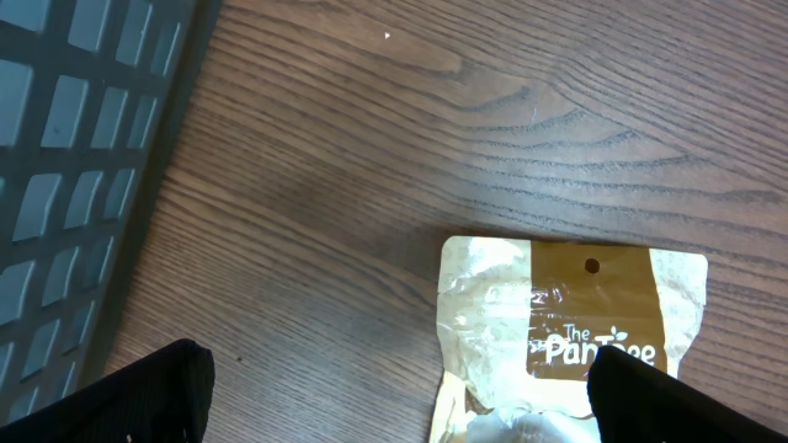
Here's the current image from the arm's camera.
Prompt: Which way must you shift to be aligned with the brown snack bag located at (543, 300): left or right?
Response: right

